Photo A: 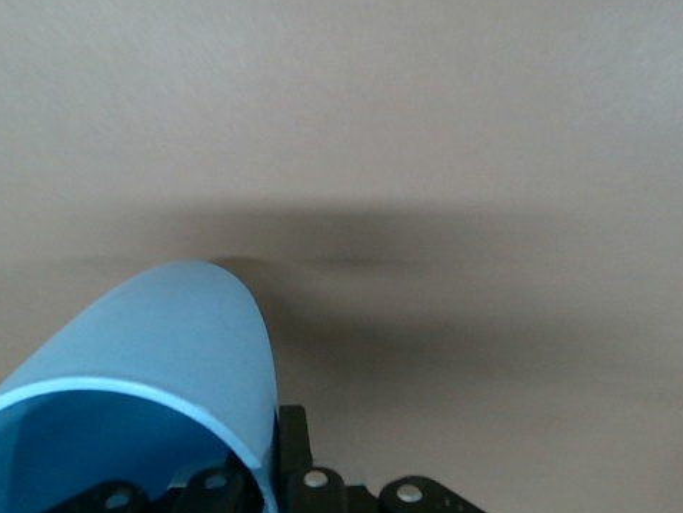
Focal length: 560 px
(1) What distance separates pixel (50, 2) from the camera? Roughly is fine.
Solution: 22 cm.
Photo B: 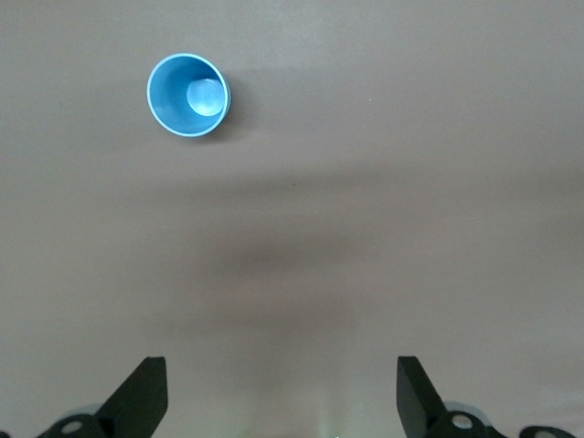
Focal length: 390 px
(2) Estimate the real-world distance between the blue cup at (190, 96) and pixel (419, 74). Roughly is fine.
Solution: 28 cm.
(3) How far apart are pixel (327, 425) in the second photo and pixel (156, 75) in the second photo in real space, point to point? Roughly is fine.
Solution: 58 cm.
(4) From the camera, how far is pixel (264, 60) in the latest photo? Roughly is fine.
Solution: 47 cm.
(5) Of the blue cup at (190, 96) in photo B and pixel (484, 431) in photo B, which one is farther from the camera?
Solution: The blue cup at (190, 96) in photo B.
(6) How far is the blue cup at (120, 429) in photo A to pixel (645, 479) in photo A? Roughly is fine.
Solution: 30 cm.
